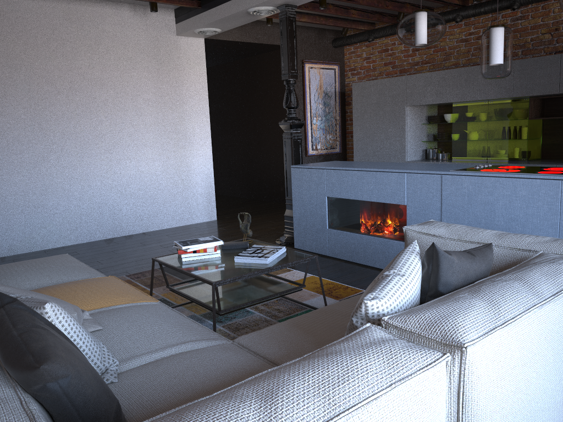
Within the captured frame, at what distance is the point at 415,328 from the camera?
130 centimetres

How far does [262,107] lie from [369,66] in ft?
5.98

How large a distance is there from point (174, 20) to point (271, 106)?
2251 mm

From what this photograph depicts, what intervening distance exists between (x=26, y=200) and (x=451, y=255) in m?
4.90

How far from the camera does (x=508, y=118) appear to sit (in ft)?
18.6

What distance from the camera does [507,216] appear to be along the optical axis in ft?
10.3

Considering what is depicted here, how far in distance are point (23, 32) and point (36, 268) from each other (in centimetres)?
322

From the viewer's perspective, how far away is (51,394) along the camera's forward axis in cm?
111

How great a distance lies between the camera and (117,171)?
19.2 feet

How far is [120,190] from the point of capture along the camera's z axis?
588cm

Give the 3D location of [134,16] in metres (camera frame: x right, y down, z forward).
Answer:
(-1.74, -2.35, 5.77)

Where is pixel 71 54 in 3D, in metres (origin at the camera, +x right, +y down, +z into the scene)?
(-2.32, -1.77, 5.38)

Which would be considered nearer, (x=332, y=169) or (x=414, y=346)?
(x=414, y=346)

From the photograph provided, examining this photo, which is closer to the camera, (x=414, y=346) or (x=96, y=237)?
(x=414, y=346)

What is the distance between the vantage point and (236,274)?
2.70m

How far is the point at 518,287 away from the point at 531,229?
1.69m

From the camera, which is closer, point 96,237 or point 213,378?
point 213,378

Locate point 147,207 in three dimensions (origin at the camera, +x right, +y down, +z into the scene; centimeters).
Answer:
(-168, -8, 612)

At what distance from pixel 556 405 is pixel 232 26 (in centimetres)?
528

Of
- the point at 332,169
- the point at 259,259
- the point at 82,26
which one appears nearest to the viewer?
the point at 259,259

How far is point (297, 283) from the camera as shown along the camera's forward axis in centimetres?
309

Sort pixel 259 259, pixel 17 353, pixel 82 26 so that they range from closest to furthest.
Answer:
pixel 17 353
pixel 259 259
pixel 82 26

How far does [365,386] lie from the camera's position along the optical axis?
3.36 ft
